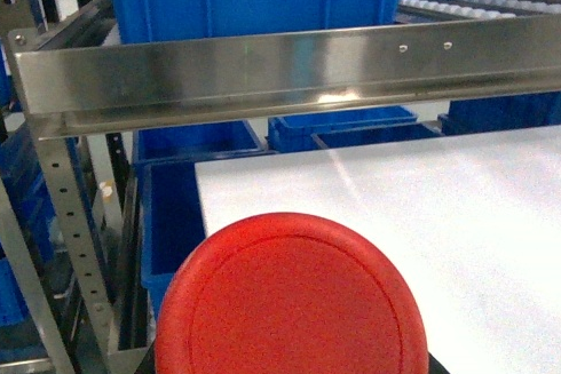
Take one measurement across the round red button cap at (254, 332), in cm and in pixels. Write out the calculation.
Physical size ≈ 3.9 cm
Edges: (157, 332), (424, 332)
Apparent size = 424 − 157 = 267 px
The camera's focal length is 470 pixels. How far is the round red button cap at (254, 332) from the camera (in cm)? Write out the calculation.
Depth = focal length × physical size / apparent size = 470 × 3.9 / 267 = 6.9 cm
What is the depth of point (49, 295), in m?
0.867
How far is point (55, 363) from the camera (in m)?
0.927
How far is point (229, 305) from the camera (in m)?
0.067
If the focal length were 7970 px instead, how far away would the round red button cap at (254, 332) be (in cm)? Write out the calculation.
Depth = focal length × physical size / apparent size = 7970 × 3.9 / 267 = 116.4 cm
